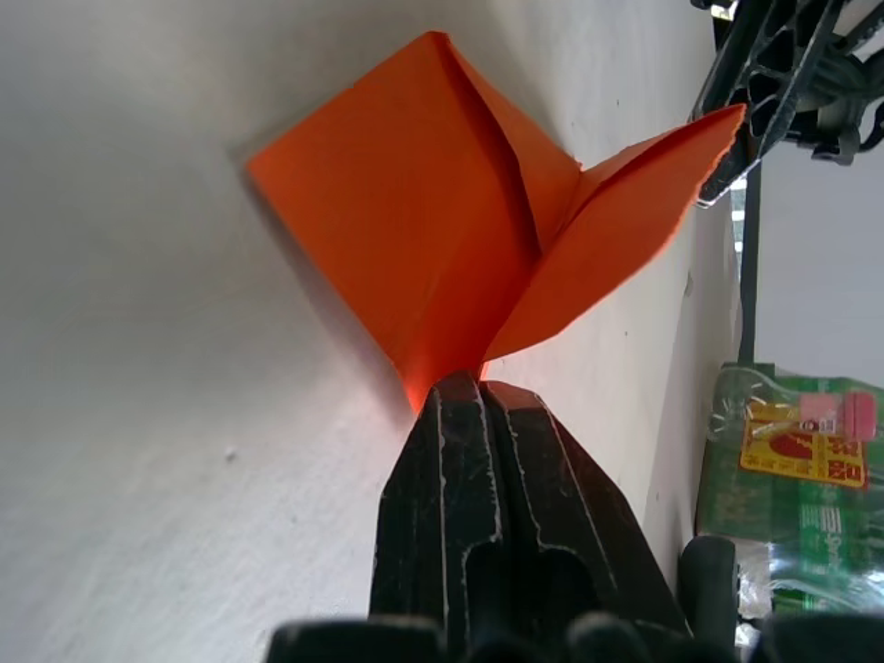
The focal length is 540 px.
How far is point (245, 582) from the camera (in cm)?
8.0
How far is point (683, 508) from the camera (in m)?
0.39
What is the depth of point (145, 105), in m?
0.07
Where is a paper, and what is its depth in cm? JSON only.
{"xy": [456, 228], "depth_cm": 12.3}
